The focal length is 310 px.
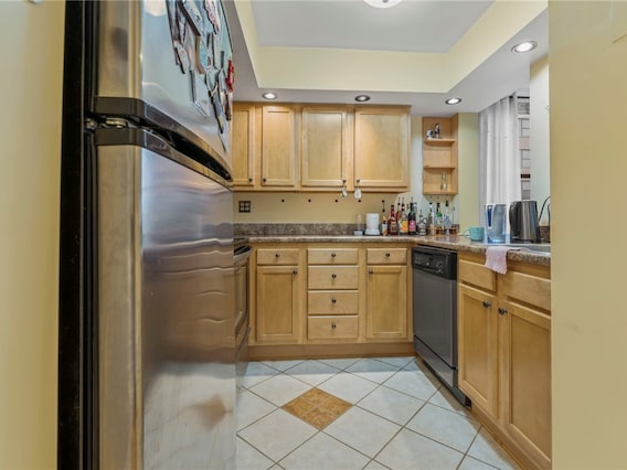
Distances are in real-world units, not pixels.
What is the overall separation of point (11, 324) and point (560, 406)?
3.58 ft

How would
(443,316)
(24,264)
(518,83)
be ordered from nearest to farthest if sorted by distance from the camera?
(24,264) < (443,316) < (518,83)

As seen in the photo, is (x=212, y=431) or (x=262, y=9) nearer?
(x=212, y=431)

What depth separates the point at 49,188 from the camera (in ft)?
1.37

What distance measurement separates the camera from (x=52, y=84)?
417mm

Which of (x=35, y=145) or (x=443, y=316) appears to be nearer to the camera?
(x=35, y=145)

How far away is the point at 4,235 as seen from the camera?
14.2 inches

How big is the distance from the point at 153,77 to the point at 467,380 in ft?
6.34

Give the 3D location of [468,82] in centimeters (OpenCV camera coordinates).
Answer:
(124, -122, 246)

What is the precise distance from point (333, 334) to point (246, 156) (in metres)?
1.71

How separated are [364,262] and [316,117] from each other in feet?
4.53

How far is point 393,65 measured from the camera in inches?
103

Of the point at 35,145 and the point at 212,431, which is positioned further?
the point at 212,431

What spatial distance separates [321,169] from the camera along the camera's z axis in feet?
9.36

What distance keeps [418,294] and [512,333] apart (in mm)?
1007

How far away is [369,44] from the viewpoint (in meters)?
2.53

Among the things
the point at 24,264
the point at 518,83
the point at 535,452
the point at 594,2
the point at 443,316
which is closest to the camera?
the point at 24,264

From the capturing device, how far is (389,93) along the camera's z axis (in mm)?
2642

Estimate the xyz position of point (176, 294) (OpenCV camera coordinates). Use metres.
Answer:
(-0.25, 0.11, 0.58)

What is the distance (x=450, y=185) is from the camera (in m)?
3.20

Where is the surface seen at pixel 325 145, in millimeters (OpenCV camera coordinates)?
(110, -820, 2844)

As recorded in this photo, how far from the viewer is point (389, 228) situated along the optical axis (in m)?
3.01

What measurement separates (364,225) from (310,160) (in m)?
0.86
